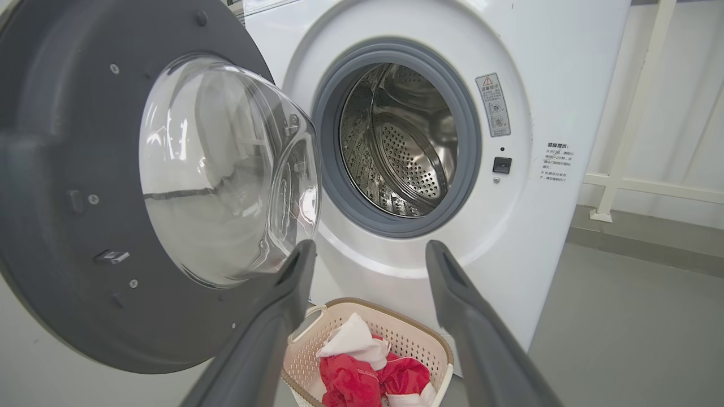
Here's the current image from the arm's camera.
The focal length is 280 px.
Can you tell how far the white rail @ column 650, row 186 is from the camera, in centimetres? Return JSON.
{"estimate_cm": 97.0}

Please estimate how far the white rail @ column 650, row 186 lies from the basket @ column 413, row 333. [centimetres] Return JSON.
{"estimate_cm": 109.8}

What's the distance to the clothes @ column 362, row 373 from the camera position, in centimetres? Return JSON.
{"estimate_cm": 48.5}

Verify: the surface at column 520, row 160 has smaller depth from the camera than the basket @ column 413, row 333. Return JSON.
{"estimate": true}

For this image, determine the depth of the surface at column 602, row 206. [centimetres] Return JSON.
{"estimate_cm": 107.0}

